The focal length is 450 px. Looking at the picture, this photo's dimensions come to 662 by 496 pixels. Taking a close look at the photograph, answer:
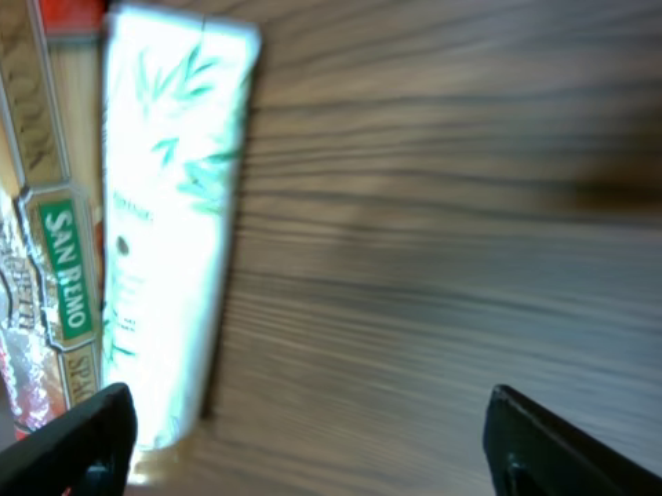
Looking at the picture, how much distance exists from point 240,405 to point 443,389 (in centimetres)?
11.5

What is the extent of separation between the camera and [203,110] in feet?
0.492

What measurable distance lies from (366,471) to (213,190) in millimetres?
142

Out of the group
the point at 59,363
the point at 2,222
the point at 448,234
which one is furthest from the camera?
the point at 59,363

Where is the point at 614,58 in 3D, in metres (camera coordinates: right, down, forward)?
(0.066, -0.044, 0.106)

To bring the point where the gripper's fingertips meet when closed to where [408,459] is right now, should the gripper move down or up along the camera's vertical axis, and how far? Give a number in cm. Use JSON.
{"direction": "down", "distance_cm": 5.3}

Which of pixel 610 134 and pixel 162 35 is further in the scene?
pixel 162 35

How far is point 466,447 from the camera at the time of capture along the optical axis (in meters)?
0.169

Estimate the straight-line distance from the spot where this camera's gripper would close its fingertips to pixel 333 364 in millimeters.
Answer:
94

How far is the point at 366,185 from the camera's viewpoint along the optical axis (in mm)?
149

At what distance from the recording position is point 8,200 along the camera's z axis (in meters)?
0.160

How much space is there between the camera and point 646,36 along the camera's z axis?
4.03 inches

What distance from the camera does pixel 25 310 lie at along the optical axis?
183mm

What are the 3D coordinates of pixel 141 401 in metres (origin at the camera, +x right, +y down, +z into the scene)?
(-0.086, 0.070, 0.199)

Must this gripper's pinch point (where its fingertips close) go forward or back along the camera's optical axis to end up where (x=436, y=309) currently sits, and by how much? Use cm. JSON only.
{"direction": "forward", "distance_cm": 5.9}

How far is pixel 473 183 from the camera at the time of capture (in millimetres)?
132

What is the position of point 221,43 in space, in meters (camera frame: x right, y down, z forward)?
(-0.036, -0.067, 0.144)

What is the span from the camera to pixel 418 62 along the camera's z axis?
5.00 inches

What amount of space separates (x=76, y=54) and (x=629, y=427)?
222mm

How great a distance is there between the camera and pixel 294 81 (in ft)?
0.485

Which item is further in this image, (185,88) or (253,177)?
(253,177)

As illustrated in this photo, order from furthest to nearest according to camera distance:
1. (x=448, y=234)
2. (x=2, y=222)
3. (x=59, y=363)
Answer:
1. (x=59, y=363)
2. (x=2, y=222)
3. (x=448, y=234)

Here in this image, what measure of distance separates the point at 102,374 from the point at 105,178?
95 mm

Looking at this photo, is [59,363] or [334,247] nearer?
[334,247]

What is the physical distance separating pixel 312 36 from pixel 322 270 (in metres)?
0.082

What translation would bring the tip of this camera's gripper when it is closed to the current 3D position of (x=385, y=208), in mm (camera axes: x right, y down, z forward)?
(23, -47, 54)

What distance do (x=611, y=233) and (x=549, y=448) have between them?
71 mm
